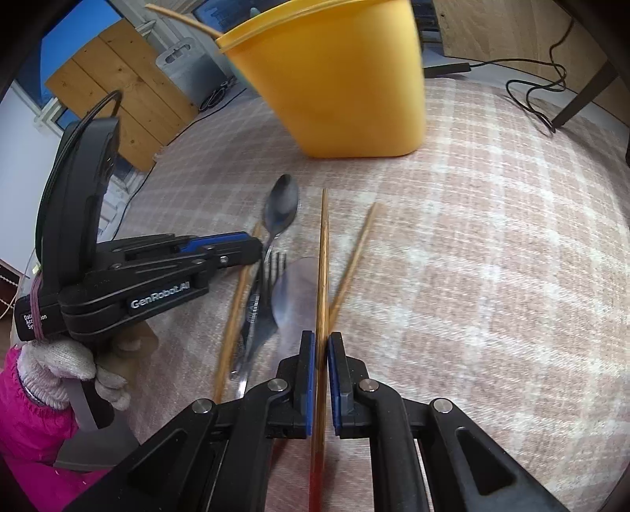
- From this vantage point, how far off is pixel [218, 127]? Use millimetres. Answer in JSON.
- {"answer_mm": 362}
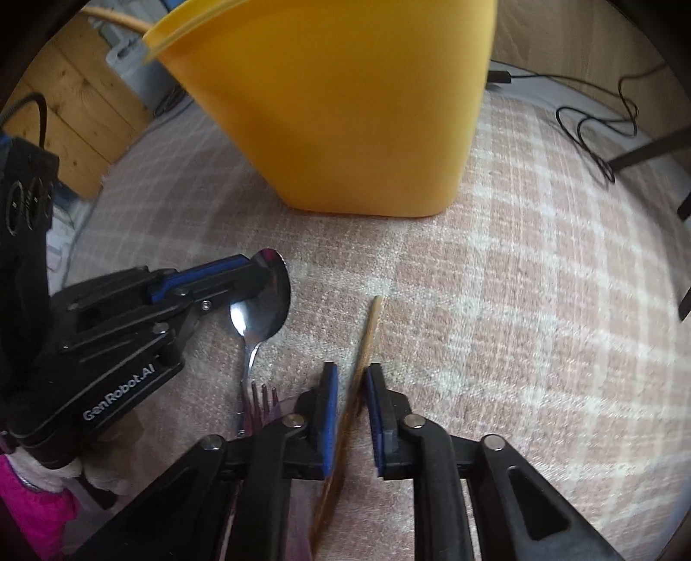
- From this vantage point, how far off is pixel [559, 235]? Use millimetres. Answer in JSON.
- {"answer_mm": 124}
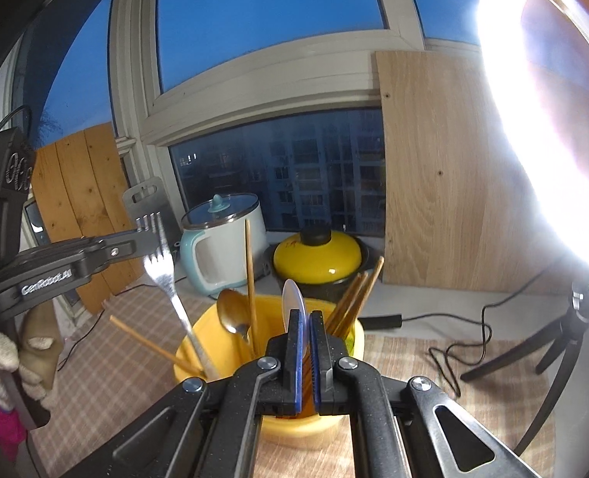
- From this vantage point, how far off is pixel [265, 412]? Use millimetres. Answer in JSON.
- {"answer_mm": 63}
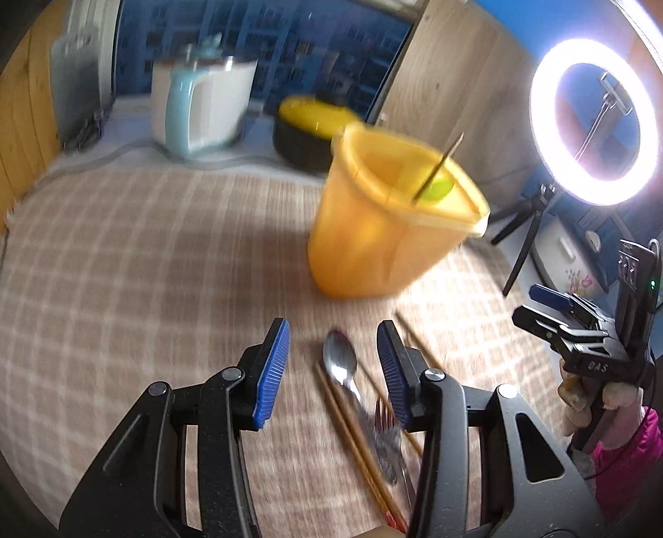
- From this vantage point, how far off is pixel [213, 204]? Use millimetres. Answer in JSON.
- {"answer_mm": 282}
